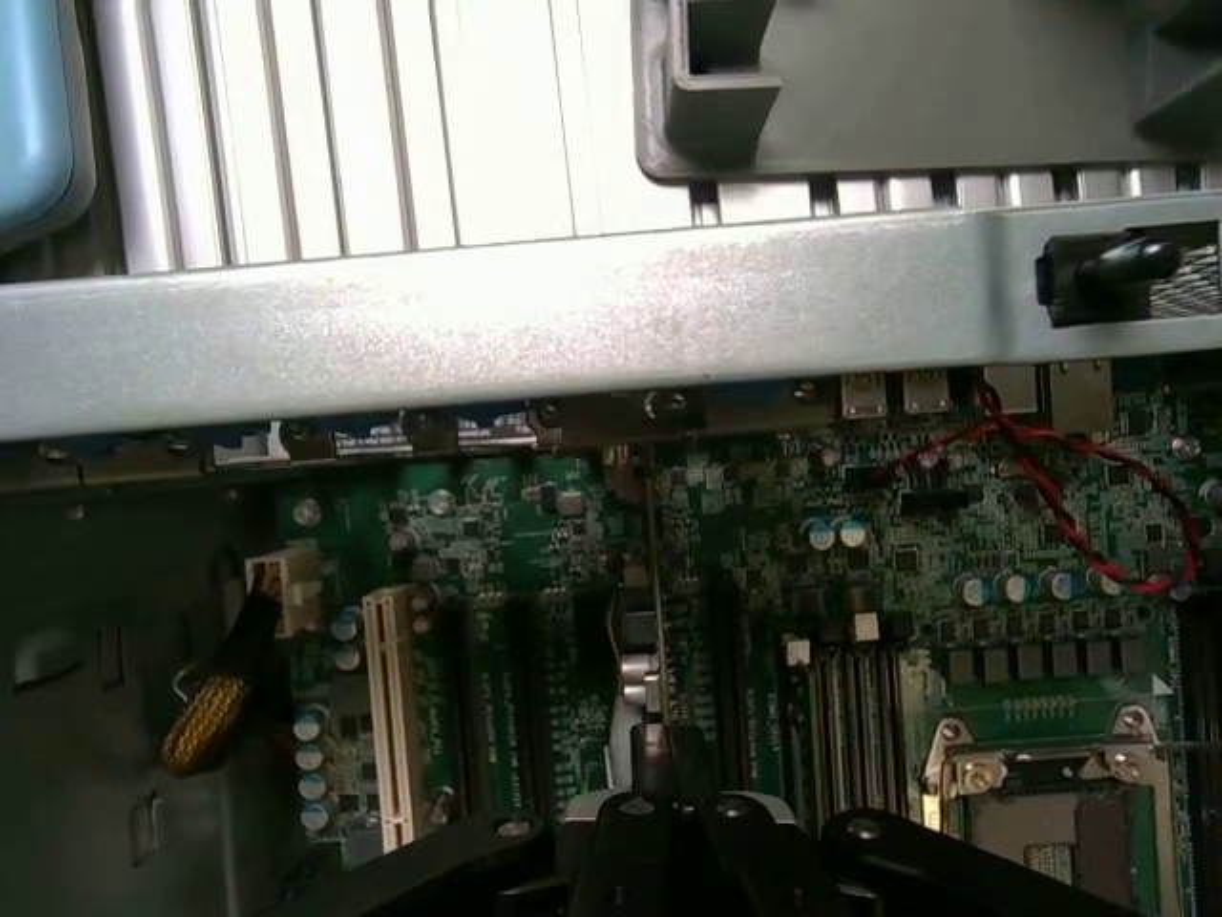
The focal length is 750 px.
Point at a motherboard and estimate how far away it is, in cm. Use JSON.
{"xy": [888, 635], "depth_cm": 21.8}
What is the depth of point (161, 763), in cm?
18.2
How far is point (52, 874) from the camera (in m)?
0.147
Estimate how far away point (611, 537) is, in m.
0.232
